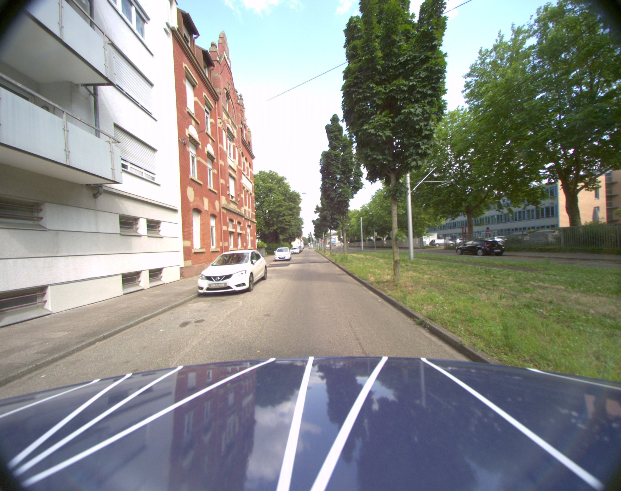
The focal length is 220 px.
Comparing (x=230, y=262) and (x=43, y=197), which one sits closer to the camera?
(x=43, y=197)

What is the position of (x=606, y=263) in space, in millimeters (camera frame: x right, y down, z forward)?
(16314, 876, 12057)

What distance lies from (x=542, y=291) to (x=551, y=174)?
18.0m

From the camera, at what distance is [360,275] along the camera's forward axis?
409 inches

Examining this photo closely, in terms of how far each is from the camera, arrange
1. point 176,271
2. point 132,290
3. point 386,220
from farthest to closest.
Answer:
point 386,220, point 176,271, point 132,290

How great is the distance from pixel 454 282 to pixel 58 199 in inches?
478

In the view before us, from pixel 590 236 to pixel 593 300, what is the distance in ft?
56.5

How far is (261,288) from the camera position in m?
9.07

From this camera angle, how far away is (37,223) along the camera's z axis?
5.29 m

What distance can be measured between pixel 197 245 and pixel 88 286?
6805 mm

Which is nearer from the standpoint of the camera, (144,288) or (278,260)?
(144,288)

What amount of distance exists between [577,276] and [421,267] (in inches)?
217

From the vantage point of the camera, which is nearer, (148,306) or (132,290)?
(148,306)

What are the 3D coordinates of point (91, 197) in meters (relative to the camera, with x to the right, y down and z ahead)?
(-6.63, -1.52, 6.57)

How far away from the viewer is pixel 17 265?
4847 millimetres

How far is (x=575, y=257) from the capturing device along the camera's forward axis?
1460 cm

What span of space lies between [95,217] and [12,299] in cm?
276

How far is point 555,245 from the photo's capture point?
60.0 ft

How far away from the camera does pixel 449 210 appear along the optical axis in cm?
2765

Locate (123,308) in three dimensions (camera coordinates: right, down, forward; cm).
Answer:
(-555, 178, 642)

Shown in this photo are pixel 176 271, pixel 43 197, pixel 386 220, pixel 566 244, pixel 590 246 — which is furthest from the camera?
pixel 386 220

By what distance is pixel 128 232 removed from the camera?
319 inches

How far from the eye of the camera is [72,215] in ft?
19.8
